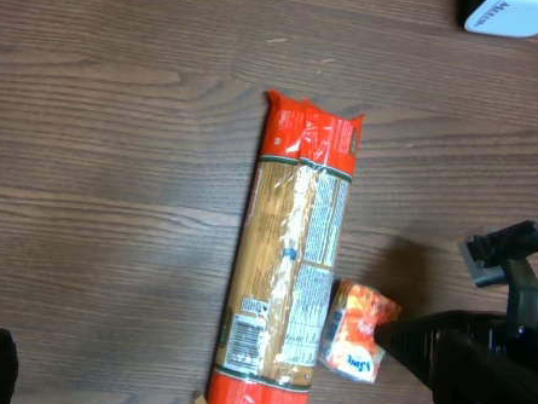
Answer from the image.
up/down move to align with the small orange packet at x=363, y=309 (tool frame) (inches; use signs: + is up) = -5.8
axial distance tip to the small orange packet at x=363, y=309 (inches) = 7.6
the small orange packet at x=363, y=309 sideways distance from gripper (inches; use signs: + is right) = +4.8
